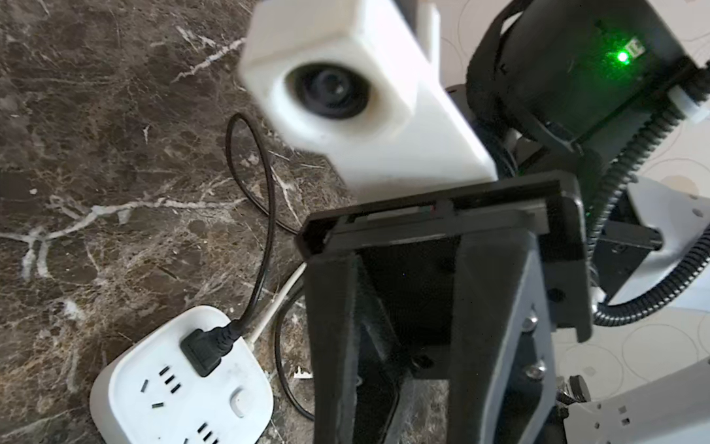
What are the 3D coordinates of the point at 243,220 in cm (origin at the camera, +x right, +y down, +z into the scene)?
(-10.4, -0.1, 41.8)

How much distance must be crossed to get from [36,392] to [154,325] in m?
0.08

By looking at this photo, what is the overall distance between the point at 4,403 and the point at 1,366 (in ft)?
0.06

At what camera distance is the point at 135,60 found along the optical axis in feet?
1.30

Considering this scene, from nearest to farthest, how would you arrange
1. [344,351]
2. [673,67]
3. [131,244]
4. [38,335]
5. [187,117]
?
[344,351] < [673,67] < [38,335] < [131,244] < [187,117]

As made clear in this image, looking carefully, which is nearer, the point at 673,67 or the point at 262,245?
the point at 673,67

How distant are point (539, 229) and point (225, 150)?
0.36 metres

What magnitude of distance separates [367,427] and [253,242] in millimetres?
292

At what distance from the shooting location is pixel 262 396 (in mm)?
323

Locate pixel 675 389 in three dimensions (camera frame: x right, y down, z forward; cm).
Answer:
(28.0, 13.6, 36.7)

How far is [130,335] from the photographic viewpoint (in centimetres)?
30.1

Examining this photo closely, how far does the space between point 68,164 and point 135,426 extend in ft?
0.58

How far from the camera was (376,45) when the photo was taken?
0.09m

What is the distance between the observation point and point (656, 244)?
0.706 feet

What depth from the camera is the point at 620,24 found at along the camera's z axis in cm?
15.6

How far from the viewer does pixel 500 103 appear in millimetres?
190

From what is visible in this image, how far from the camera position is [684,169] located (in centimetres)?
60.2

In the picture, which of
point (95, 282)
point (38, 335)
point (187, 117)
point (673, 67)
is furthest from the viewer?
point (187, 117)

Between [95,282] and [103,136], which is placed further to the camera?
[103,136]

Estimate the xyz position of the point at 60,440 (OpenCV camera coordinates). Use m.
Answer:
(-0.164, 0.115, 0.250)

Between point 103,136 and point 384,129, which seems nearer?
point 384,129

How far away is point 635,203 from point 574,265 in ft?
0.41

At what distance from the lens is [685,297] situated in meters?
0.25
